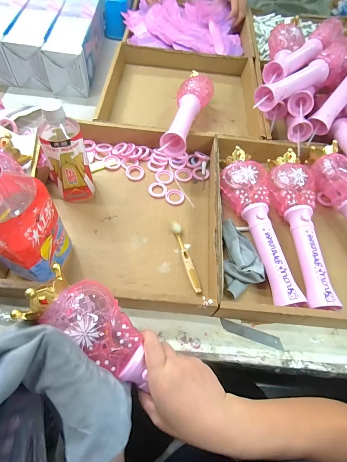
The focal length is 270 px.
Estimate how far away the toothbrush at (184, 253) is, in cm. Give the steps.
Edge pixels: (174, 221), (199, 294)
True size across the line of sight ~ 13.5 cm
Size in pixels = sqrt((199 - 174)**2 + (294 - 221)**2) = 77 px
Depth = focal length * true size / size in pixels = 270 * 13.5 / 77 = 47.3 cm
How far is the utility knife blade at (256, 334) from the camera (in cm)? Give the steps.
Edge pixels: (221, 322), (282, 345)
True size across the line of sight ~ 10.4 cm
Size in pixels = sqrt((282 - 221)**2 + (345 - 322)**2) = 65 px
Depth = focal length * true size / size in pixels = 270 * 10.4 / 65 = 43.2 cm
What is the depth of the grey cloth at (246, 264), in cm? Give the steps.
Edge pixels: (229, 218), (234, 299)
True size across the line of sight ~ 14.1 cm
Size in pixels = sqrt((234 - 229)**2 + (299 - 218)**2) = 81 px
Depth = focal length * true size / size in pixels = 270 * 14.1 / 81 = 47.0 cm
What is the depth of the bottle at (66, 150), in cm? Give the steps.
Edge pixels: (50, 99), (78, 201)
True size across the line of sight ~ 18.3 cm
Size in pixels = sqrt((78 - 50)**2 + (201 - 99)**2) = 106 px
Depth = focal length * true size / size in pixels = 270 * 18.3 / 106 = 46.6 cm
